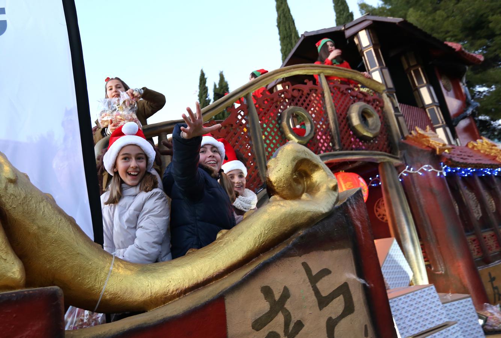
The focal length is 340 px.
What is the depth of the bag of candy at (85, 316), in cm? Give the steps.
Endpoints: (64, 318), (105, 316)
True span: about 14.8 cm
Span in pixels = sqrt((105 - 64)^2 + (318 - 316)^2) = 41 px
Distance = focal length * true span / span in pixels = 340 * 14.8 / 41 = 122.7 cm
